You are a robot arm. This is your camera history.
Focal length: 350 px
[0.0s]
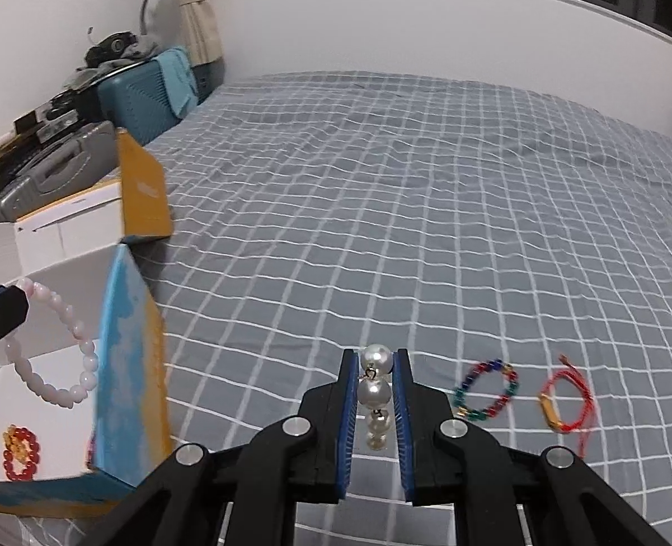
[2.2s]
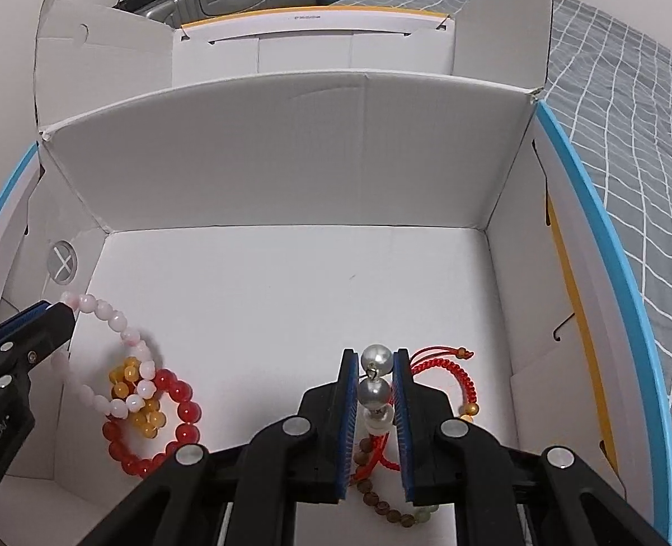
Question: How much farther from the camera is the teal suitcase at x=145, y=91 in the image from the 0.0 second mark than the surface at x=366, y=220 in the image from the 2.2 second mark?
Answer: 24.0 inches

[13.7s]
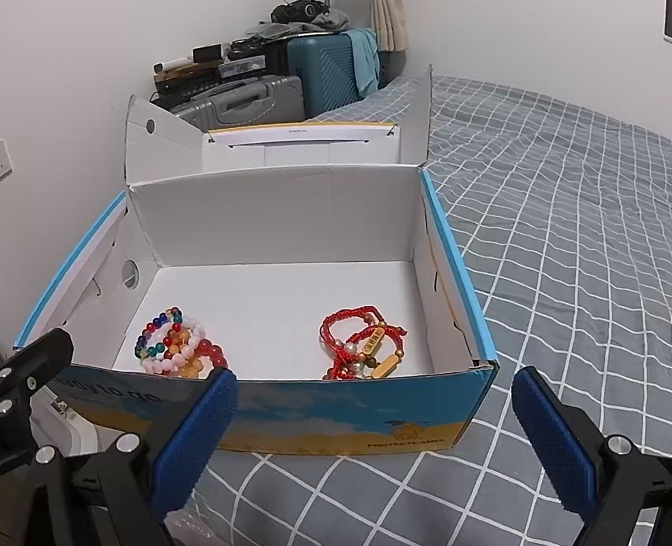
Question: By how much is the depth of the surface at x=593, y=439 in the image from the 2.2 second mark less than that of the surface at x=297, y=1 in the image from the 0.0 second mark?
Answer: 31.3 inches

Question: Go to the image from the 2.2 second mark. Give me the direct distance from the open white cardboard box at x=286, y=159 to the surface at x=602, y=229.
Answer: About 6.8 inches

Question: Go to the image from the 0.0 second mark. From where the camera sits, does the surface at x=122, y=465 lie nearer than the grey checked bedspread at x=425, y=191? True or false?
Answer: True

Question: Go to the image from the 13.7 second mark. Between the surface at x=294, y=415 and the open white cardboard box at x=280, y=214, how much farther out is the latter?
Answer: About 7.0 inches

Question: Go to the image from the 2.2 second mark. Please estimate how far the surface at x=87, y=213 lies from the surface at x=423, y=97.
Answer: About 10.8 inches

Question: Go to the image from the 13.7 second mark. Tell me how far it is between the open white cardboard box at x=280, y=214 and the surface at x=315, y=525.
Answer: About 11.6 inches

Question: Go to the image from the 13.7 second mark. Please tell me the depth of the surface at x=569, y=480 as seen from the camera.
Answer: About 2.3 inches

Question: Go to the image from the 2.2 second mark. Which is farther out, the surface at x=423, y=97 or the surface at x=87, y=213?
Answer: The surface at x=87, y=213

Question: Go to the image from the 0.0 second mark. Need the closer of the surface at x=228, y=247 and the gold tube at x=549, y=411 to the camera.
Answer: The gold tube at x=549, y=411

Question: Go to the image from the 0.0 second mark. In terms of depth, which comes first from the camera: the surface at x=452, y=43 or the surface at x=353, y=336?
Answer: The surface at x=353, y=336

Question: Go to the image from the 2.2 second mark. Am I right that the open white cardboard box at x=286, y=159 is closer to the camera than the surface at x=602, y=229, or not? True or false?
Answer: False

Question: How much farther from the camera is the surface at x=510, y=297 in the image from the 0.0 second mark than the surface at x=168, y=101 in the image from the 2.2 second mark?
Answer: 8.1 inches

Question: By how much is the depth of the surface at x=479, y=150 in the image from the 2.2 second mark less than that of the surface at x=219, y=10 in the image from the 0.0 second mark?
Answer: 30.2 inches

